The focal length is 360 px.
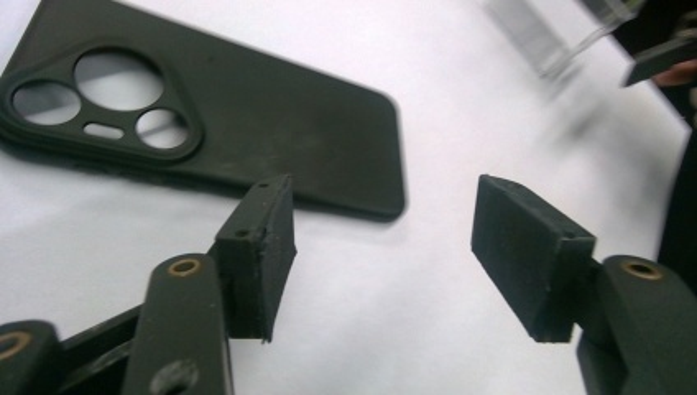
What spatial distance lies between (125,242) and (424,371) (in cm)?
13.4

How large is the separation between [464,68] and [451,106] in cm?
4.8

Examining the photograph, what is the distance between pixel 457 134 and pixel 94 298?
8.31 inches

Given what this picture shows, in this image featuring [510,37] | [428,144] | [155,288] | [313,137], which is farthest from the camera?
[510,37]

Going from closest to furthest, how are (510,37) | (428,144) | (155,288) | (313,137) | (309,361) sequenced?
(155,288) → (309,361) → (313,137) → (428,144) → (510,37)

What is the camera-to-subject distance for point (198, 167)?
5.44 inches

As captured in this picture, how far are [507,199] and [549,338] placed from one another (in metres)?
0.033

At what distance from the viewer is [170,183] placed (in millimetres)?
139

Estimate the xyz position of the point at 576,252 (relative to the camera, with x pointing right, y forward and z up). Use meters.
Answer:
(0.045, 0.071, -0.011)

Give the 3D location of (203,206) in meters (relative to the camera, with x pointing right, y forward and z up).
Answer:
(-0.059, 0.144, -0.004)

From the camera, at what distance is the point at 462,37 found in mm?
291

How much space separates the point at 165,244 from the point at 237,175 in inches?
1.47

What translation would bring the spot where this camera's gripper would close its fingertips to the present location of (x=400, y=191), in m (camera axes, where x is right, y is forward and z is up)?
(0.016, 0.070, 0.005)

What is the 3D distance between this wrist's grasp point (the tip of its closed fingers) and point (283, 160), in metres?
0.062

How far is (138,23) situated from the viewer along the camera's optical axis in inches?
5.95

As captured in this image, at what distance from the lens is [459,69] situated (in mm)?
268

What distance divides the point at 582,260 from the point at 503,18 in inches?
13.08

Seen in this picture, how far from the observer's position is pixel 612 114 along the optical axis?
36.6 centimetres

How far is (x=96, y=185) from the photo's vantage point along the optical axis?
0.129m

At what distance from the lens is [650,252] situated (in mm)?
296

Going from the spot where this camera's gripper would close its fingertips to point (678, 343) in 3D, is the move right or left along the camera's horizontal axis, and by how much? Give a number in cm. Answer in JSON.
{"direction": "right", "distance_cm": 3.7}

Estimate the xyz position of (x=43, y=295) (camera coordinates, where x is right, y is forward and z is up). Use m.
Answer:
(-0.095, 0.110, -0.030)

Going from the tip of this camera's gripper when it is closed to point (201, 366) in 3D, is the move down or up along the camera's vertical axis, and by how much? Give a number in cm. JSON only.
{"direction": "down", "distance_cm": 2.0}

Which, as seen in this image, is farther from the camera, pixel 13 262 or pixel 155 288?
pixel 13 262

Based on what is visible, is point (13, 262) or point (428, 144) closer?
point (13, 262)

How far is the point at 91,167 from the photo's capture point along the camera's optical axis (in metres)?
0.128

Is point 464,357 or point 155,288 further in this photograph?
point 464,357
